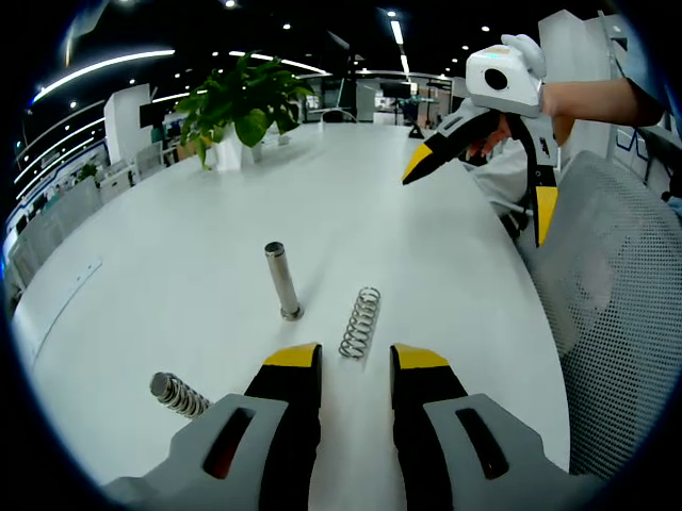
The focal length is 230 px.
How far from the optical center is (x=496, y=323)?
0.139 metres

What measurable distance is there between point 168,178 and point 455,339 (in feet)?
2.809

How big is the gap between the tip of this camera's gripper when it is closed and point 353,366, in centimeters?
1.3

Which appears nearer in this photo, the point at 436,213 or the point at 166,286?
the point at 166,286

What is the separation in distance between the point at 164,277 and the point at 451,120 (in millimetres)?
352

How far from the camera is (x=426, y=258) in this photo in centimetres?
20.4

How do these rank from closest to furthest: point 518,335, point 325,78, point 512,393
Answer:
point 512,393 → point 518,335 → point 325,78

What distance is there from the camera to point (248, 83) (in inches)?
13.42

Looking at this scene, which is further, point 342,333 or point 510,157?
point 510,157

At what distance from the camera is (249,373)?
113 mm

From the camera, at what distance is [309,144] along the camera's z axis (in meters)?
0.729

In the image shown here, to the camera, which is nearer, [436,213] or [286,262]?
[286,262]

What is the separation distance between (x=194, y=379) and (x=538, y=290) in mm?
303

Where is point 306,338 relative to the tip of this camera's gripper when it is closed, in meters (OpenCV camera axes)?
(-0.032, 0.000, 0.022)

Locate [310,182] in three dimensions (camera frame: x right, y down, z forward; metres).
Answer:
(-0.068, -0.115, 0.376)

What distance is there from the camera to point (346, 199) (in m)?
0.315

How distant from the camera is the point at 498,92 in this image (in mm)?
134

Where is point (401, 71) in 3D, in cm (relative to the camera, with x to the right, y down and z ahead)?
(137.3, -472.8, 454.5)

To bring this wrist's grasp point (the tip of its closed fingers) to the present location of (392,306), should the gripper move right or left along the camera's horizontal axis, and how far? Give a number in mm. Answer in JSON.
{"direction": "right", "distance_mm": 28}

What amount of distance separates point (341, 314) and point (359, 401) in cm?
6.5

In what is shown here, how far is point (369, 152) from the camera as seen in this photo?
0.577 m

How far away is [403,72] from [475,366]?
6.660 m

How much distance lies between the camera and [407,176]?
0.734 ft

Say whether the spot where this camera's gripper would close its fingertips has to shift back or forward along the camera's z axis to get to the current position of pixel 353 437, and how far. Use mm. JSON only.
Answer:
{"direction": "back", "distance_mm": 30}

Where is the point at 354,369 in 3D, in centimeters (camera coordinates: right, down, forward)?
(0.3, 7.2, 12.0)

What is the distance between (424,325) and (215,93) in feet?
1.825

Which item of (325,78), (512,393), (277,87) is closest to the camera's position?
(512,393)
